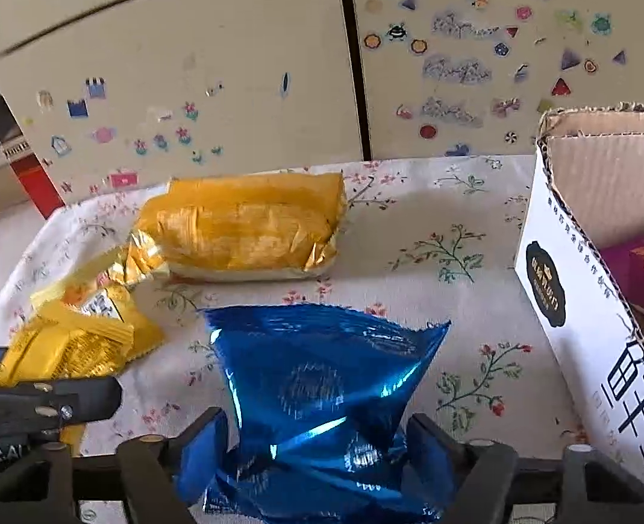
Taking depth into account, the cardboard box at x=596, y=338 and the spot at pixel x=261, y=515 are one hundred twenty-eight millimetres apart.
The cardboard box at x=596, y=338 sits one hundred thirty-eight millimetres from the camera.
The actual distance between the blue foil bag at x=325, y=404 and the spot at pixel x=211, y=401 is close to ninety-five millimetres.
The z-distance from the camera to the spot at pixel x=286, y=481 is one hundred thirteen millimetres.
Measured from the camera, the blue foil bag at x=325, y=404 is one hundred nineteen millimetres away.
The camera's distance to the spot at pixel x=261, y=515 comes out to one hundred eleven millimetres.
